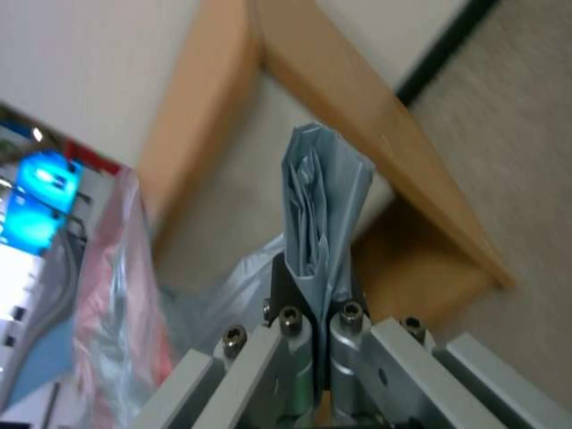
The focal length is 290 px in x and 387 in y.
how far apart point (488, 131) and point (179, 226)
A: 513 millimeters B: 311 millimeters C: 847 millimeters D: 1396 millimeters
A
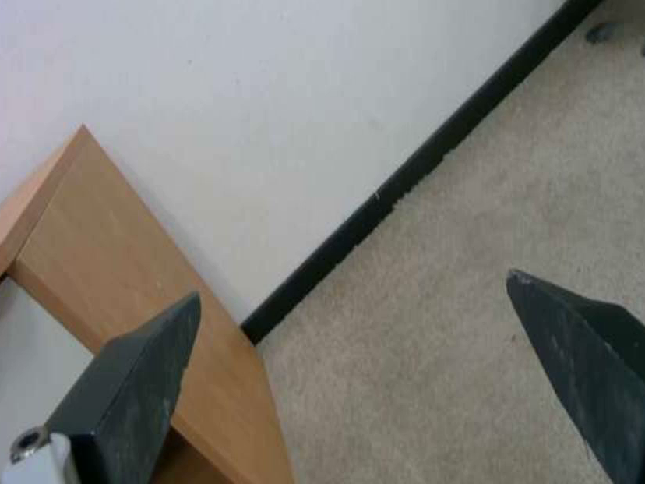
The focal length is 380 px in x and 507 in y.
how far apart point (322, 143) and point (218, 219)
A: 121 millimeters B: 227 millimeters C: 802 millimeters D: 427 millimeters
B
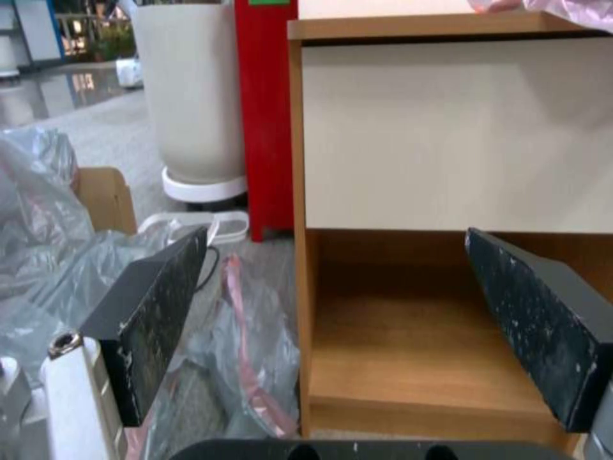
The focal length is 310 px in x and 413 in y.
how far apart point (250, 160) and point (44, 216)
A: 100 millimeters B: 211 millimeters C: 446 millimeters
C
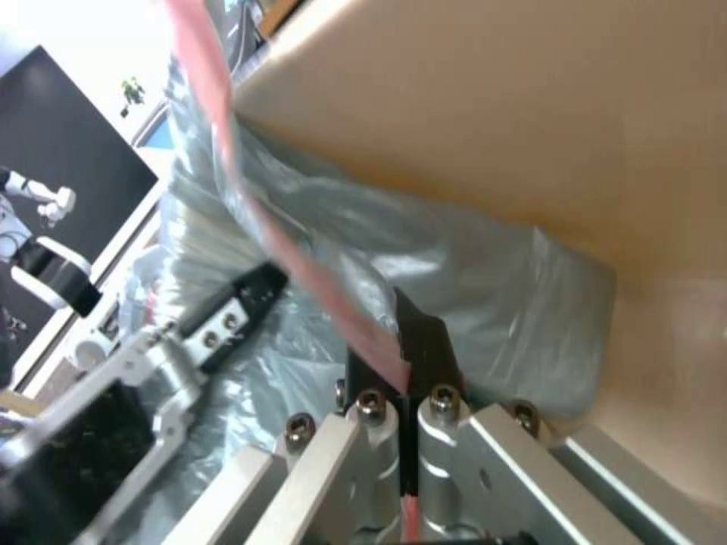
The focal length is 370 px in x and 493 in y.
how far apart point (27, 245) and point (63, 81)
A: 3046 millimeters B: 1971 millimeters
A
